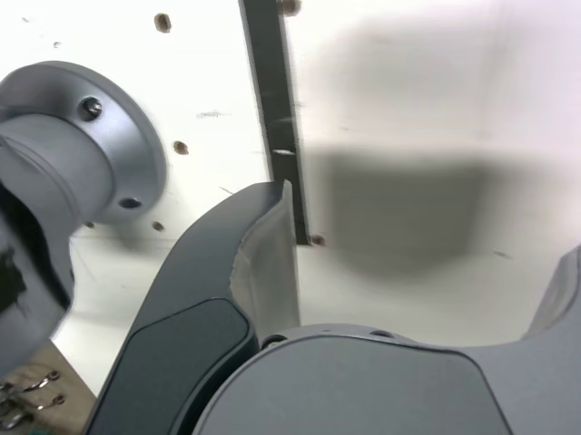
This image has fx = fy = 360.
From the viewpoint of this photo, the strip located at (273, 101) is 18.5 centimeters away.
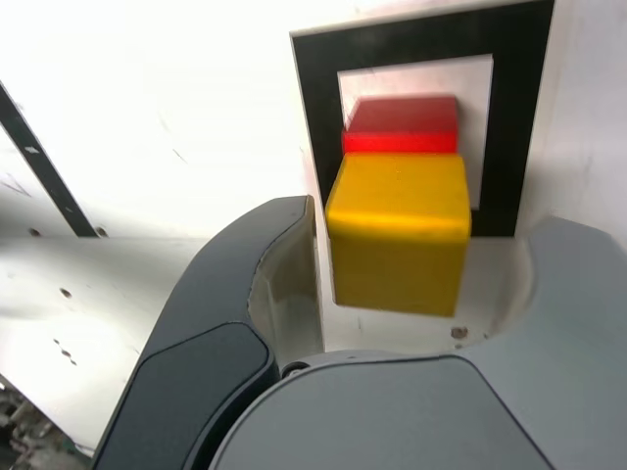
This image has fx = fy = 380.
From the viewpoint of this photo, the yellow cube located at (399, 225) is 10.8 centimeters away.
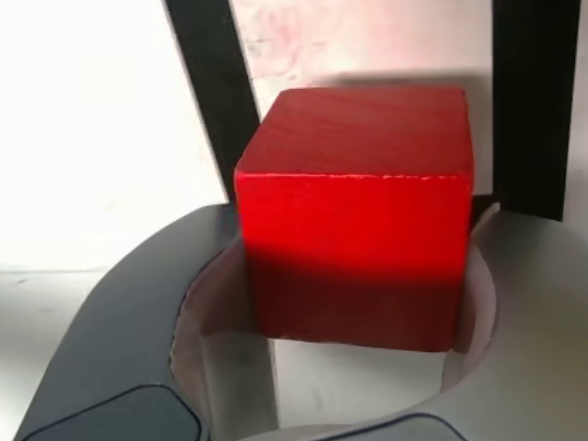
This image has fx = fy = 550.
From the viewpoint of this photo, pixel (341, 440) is 6.1 centimeters away.
